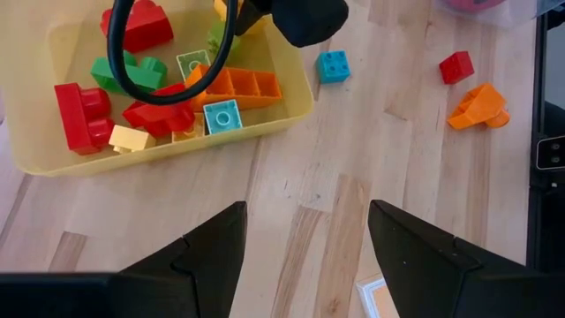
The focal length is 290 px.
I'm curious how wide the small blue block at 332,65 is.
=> about 3.7cm
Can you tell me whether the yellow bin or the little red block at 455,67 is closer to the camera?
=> the yellow bin
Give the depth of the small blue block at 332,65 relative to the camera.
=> about 34.1cm
